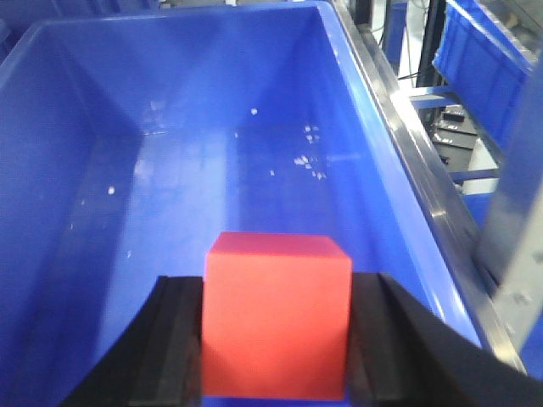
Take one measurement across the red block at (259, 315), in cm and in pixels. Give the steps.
Physical size ≈ 3.4 cm
Opposite edges: (203, 313), (349, 319)
Size in the image = √((349 - 203)² + (319 - 313)²) = 146 px
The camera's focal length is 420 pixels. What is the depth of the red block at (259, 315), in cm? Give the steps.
Distance from the camera = focal length × physical size / size in the image = 420 × 3.4 / 146 = 9.8 cm
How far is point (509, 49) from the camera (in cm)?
79.7
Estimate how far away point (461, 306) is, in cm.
22.1
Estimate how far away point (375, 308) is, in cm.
9.7
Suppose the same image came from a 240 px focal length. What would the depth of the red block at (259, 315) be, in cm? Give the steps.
Distance from the camera = focal length × physical size / size in the image = 240 × 3.4 / 146 = 5.6 cm
